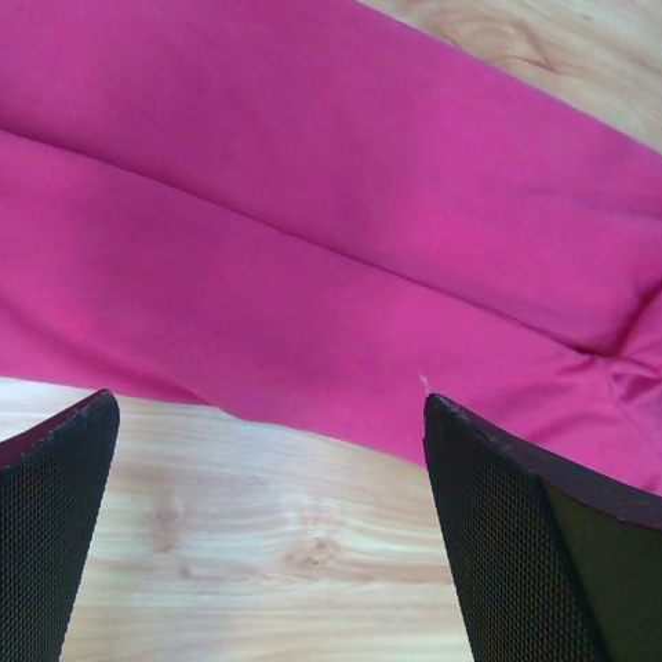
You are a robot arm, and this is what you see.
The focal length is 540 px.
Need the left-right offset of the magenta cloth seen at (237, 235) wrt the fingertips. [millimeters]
16 millimeters to the left.
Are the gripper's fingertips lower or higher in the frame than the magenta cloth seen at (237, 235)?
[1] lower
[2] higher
1
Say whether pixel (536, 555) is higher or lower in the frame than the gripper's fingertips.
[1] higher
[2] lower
2
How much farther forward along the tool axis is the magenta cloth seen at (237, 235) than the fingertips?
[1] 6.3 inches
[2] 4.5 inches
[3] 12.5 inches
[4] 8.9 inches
2
